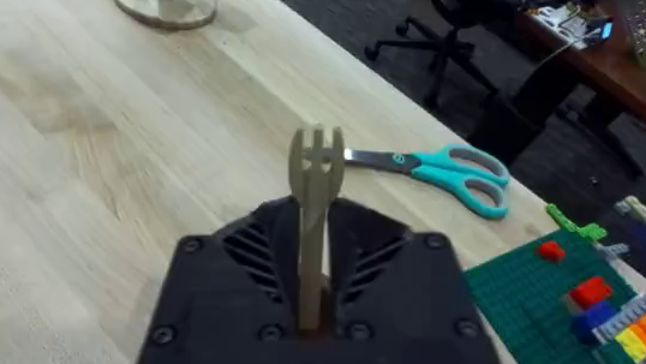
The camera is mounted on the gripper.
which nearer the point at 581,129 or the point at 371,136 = the point at 371,136
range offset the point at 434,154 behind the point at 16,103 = 0.098 m
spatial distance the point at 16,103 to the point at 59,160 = 0.062 m
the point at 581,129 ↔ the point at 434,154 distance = 2.356 m
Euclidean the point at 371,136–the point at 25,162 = 0.273 m
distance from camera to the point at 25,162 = 0.280 m
